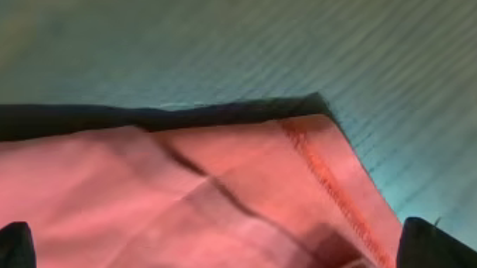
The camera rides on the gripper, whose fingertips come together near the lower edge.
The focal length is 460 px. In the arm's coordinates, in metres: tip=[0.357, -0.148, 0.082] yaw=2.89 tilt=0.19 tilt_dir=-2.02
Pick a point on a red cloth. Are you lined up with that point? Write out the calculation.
Red cloth: pixel (218, 232)
Spot straight below the gripper: (204, 122)
Offset right in the picture ≈ 0.006 m
Offset up in the picture ≈ -0.050 m
Picture right, in the arm's axes = (cos(yaw), sin(yaw)) = (cos(2.89), sin(2.89)) = (-0.969, 0.249)
Picture up, in the arm's axes = (-sin(yaw), cos(yaw)) = (-0.249, -0.969)
Move = offset right × picture right + offset up × picture up = 0.006 × (-0.969, 0.249) + (-0.050) × (-0.249, -0.969) = (0.007, 0.050) m
Target = tip + move = (0.357, -0.148) + (0.007, 0.050) = (0.364, -0.098) m
Distance to move = √(0.007² + 0.050²) = 0.050 m
Lined up (within 0.02 m)? 0.050 ≥ 0.02, so no
